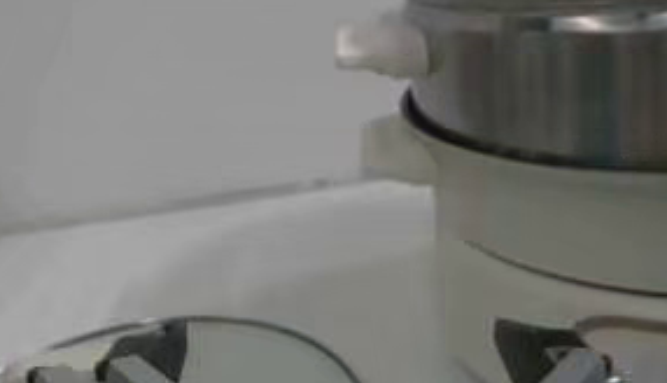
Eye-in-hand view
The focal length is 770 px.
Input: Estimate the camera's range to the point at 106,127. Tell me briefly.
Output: The estimated depth of the point at 106,127 from the camera is 72.1 centimeters.
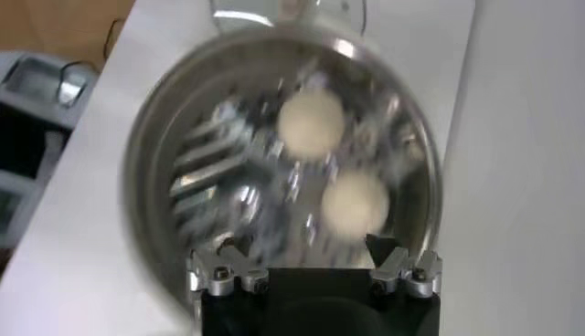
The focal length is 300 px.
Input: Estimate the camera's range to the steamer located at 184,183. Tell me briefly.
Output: The estimated depth of the steamer located at 184,183 from the camera is 31.5 centimeters.
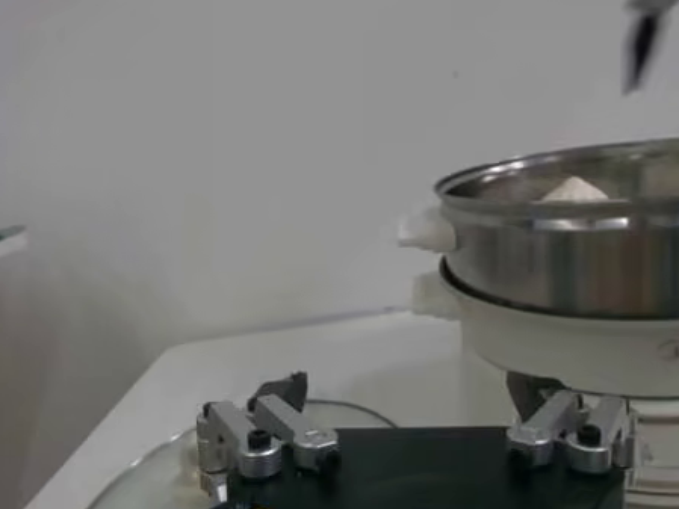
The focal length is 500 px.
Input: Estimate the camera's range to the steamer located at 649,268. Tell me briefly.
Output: The estimated depth of the steamer located at 649,268 from the camera is 26.4 centimeters.
